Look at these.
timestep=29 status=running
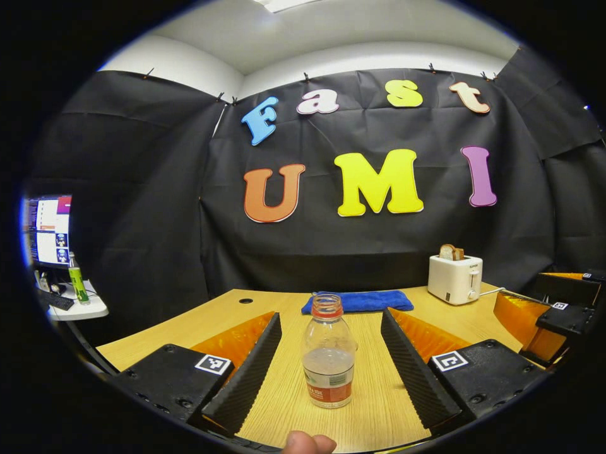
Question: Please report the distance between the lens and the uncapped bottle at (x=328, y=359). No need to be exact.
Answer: 16 centimeters

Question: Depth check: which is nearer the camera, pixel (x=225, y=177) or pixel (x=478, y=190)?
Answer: pixel (x=478, y=190)

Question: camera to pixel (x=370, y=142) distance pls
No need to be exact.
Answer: 72 centimeters

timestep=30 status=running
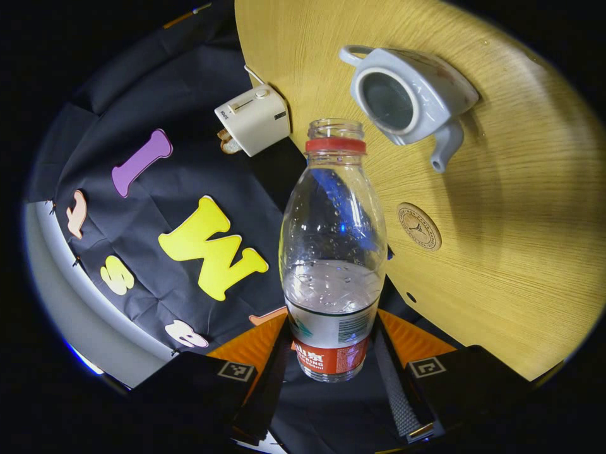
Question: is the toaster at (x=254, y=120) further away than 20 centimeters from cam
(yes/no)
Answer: yes

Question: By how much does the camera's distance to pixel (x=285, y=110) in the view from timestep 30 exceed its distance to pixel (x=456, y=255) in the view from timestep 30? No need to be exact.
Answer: 17 centimeters

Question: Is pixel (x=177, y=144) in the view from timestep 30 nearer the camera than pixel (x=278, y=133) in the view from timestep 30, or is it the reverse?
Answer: pixel (x=278, y=133) in the view from timestep 30

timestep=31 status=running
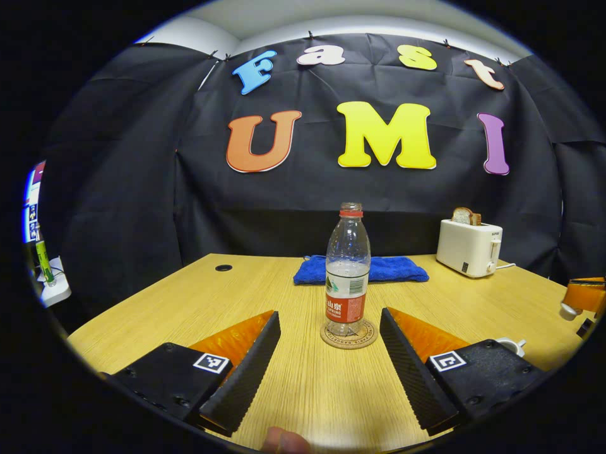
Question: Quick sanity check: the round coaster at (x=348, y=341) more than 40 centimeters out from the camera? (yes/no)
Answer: no

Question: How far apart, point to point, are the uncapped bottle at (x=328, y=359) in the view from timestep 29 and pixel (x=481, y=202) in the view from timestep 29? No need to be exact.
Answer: 85 centimeters

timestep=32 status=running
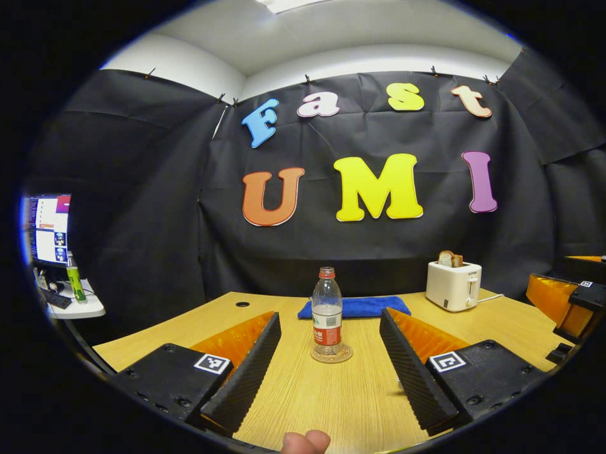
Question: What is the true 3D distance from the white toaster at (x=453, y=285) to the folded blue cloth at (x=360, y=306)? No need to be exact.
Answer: 29 centimeters

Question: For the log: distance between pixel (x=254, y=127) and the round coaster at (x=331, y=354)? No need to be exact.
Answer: 116 centimeters

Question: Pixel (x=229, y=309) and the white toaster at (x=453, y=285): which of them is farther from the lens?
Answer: pixel (x=229, y=309)

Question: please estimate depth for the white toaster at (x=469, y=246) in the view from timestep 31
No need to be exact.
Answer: 37 centimeters

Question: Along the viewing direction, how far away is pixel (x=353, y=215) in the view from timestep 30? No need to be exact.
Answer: 8 centimeters

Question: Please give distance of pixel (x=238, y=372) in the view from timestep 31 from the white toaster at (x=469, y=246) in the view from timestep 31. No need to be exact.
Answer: 53 centimeters

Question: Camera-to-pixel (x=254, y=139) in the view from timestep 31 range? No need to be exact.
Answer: 66 centimeters

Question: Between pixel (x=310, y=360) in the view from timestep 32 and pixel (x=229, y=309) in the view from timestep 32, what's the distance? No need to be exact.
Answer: 41 centimeters

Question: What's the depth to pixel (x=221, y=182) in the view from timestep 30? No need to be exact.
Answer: 63 centimeters

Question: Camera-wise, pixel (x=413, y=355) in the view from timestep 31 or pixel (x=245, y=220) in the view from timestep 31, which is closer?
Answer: pixel (x=413, y=355) in the view from timestep 31

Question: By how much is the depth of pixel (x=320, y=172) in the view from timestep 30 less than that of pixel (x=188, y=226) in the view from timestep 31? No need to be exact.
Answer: 65 centimeters

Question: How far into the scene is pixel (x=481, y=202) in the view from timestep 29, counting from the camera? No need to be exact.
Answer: 57 centimeters

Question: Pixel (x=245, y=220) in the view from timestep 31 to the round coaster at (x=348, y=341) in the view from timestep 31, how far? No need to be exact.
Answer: 57 centimeters

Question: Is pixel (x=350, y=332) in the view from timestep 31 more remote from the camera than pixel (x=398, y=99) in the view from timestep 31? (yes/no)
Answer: no

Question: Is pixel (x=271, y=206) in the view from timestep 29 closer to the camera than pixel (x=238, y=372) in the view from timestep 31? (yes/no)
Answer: no

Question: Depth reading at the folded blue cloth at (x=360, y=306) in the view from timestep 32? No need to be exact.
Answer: 55 centimeters

